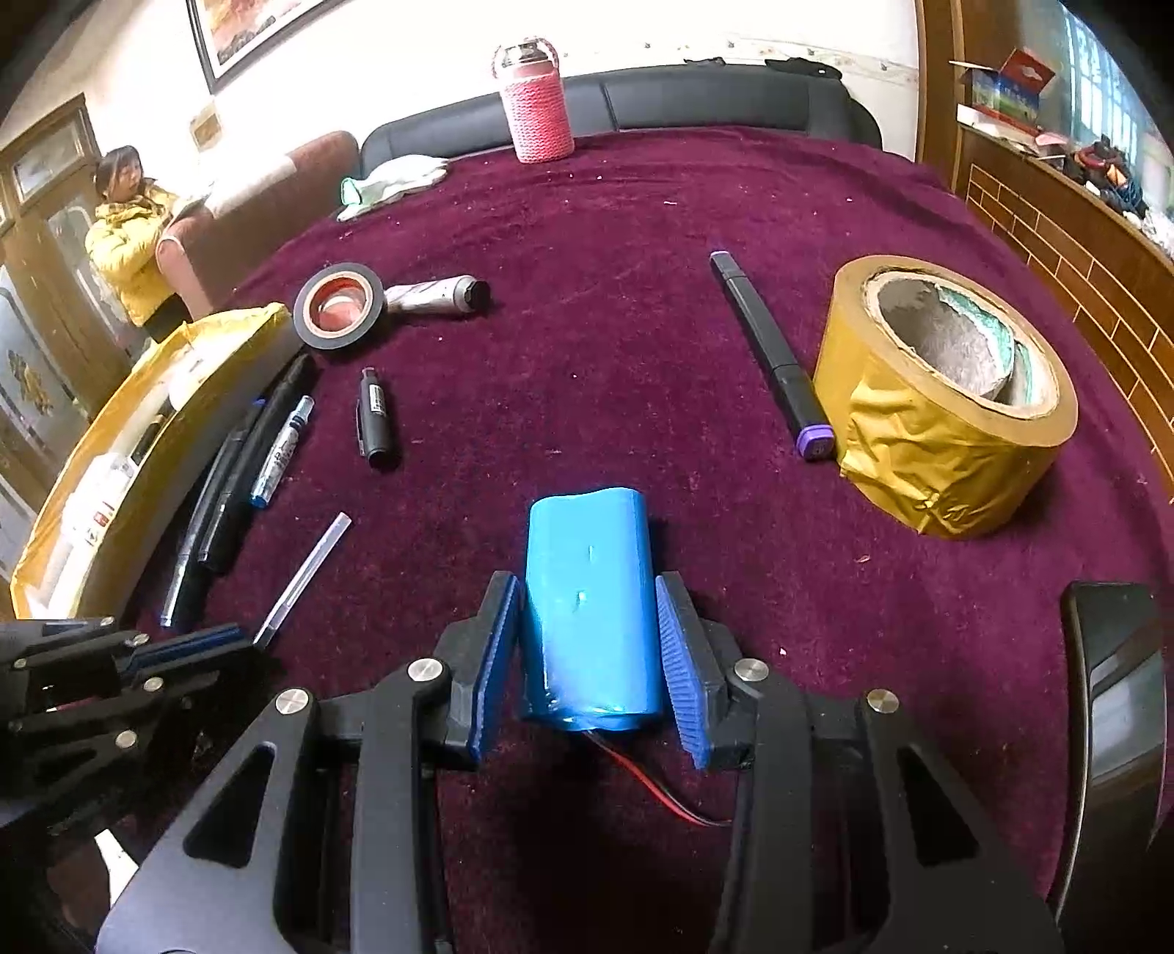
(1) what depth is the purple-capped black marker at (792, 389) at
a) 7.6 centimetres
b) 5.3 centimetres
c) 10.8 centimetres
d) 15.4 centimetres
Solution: d
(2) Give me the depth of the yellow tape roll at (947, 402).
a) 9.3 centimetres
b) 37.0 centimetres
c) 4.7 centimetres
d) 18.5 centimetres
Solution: a
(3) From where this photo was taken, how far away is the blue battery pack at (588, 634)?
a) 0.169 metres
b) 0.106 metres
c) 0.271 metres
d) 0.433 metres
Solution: b
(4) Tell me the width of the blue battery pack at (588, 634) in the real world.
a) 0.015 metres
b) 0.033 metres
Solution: b
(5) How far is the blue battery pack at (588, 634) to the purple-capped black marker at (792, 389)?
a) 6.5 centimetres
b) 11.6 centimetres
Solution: b
